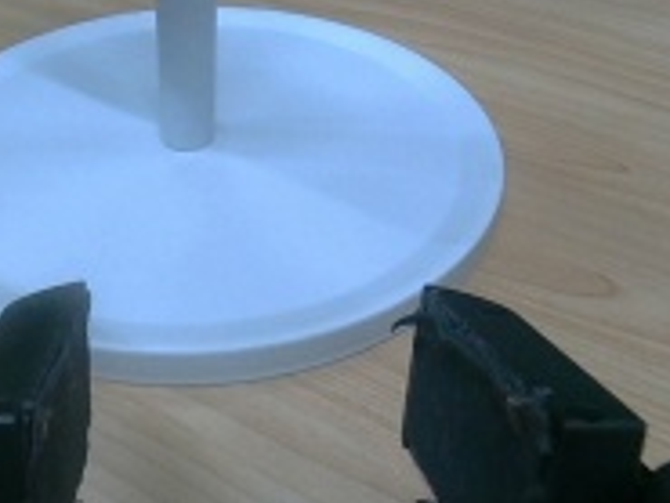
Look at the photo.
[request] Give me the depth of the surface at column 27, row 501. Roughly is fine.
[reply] 68 millimeters.
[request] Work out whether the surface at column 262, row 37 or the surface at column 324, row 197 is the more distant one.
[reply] The surface at column 262, row 37.
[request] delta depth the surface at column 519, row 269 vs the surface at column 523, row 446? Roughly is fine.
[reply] 174 millimeters.
